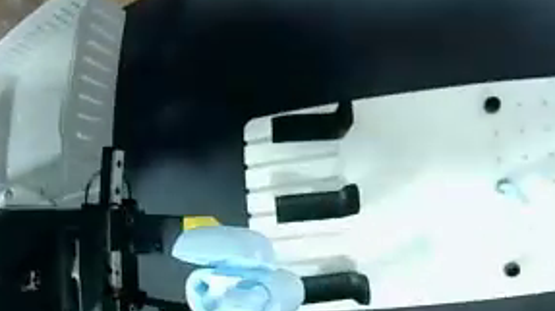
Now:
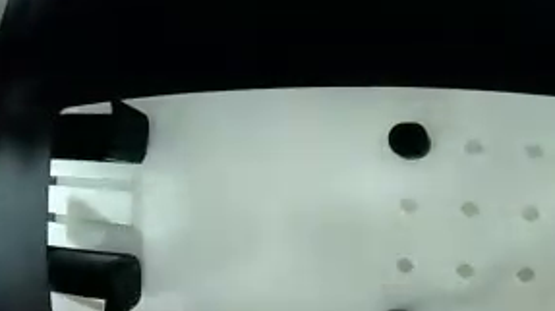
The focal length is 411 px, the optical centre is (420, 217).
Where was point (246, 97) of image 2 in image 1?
[404, 97]
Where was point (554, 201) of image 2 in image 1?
out of view
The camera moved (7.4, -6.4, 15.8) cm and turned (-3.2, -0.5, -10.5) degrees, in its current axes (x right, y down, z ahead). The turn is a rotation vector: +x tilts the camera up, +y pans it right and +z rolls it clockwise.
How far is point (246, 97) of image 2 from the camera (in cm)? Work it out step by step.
In image 1: (404, 97)
Lens distortion: too large to triangulate
Depth by eye ≈ 14.0 cm
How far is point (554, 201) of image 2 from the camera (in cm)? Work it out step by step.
In image 1: out of view, so can't triangulate
Depth by eye ≈ 12.9 cm
